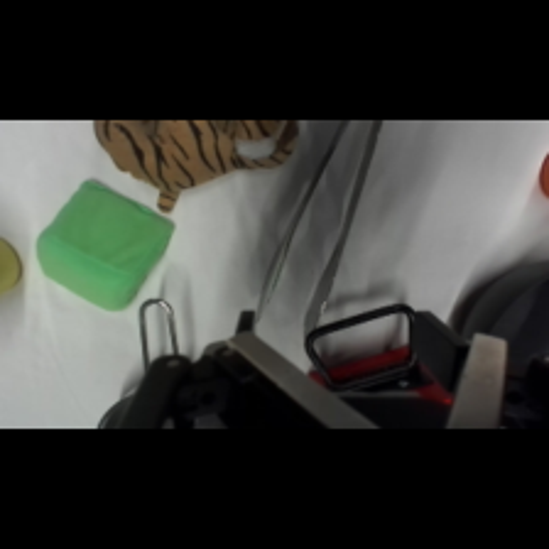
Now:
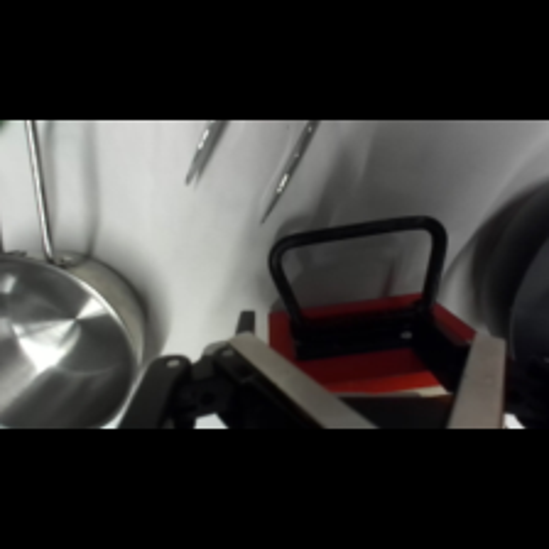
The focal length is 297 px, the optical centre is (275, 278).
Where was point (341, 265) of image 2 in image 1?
[360, 348]
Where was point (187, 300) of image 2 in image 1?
hidden
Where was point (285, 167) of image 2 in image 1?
[314, 296]
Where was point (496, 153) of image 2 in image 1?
[450, 265]
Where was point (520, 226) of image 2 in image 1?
[472, 318]
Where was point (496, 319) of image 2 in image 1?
hidden
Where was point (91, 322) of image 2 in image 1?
hidden
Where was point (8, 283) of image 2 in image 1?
hidden
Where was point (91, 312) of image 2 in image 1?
hidden
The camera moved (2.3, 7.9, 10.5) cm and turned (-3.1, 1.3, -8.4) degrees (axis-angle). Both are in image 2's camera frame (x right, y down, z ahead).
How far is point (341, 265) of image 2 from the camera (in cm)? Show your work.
Same point in image 1: (360, 348)
Lens distortion: small
With the camera's turn undone = (360, 348) rotated by (3.1, -1.3, 8.4) degrees = (342, 342)
Disparity in y = 342 - 265 = 77 px
Pixels from centre = 342 - 278 = 64 px
Depth = (focal length * move down - pixels from centre * move ahead) / disparity = (297 * 7.9 - 64 * 10.5) / 77 = (2346.3 - 672) / 77 = 1674.3 / 77 = 21.7 cm
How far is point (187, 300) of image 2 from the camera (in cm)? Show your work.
Same point in image 1: hidden, so can't triangulate
Depth by eye: about 22.2 cm
